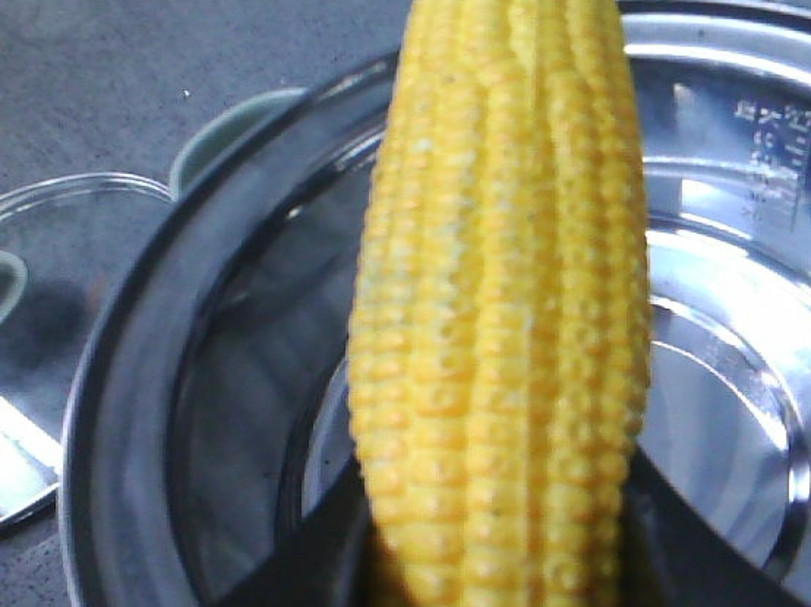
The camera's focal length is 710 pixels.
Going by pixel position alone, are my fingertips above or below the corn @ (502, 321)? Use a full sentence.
In the picture, the fingertips are below the corn @ (502, 321).
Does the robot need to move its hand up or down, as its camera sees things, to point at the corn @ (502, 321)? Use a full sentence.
The gripper, to aim squarely at the corn @ (502, 321), must move in the image up.
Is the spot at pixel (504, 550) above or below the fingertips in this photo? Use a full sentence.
In the photo, the spot at pixel (504, 550) is below the fingertips.
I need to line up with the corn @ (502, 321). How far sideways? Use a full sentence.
The lateral offset of the corn @ (502, 321) from the gripper fingertips is 0.1 inches to the right.
